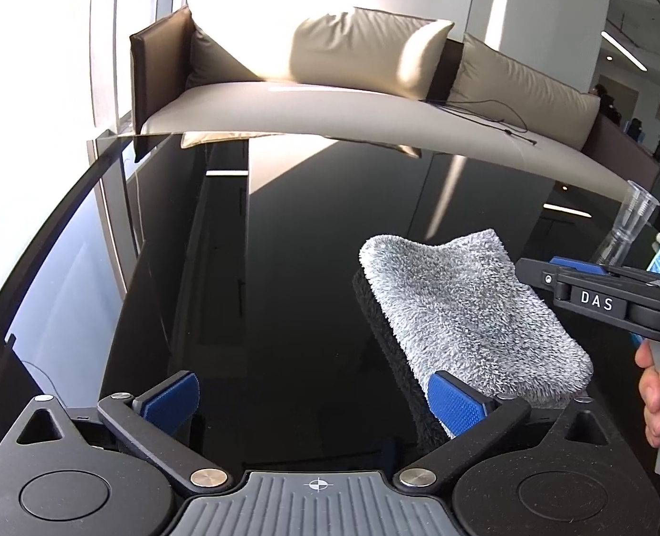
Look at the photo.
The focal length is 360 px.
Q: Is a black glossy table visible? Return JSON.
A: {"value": true}
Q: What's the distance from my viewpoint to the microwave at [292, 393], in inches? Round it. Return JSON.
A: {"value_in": null}
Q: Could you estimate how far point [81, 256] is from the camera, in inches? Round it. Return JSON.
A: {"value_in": 9}
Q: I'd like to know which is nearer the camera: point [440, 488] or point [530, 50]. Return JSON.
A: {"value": "point [440, 488]"}
